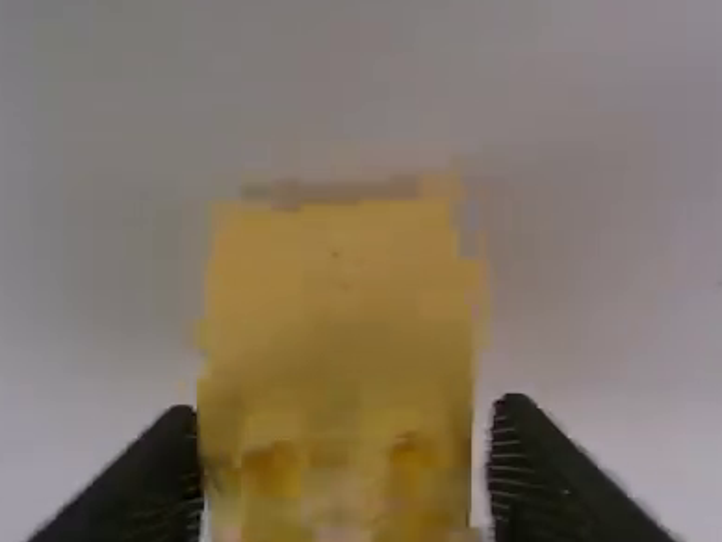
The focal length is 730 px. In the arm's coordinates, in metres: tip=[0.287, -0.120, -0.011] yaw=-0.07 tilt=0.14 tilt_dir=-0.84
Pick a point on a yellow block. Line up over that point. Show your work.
Yellow block: at (340, 327)
Where the gripper would land: (350, 440)
Gap right in the image ≈ -0.001 m
Gap up in the image ≈ 0.021 m
Image right, in the arm's axes = (cos(yaw), sin(yaw)) = (cos(-0.07), sin(-0.07)) = (0.998, -0.070)
Image up, in the arm's axes = (-sin(yaw), cos(yaw)) = (0.070, 0.998)
Move = gap right × image right + gap up × image up = -0.001 × (0.998, -0.070) + 0.021 × (0.070, 0.998) = (0.000, 0.021) m
Goal = tip + move = (0.287, -0.120) + (0.000, 0.021) = (0.287, -0.099) m
Length of the move = √(0.000² + 0.021²) = 0.021 m
Lined up before the move (within 0.02 m)? 0.021 ≥ 0.02, so no
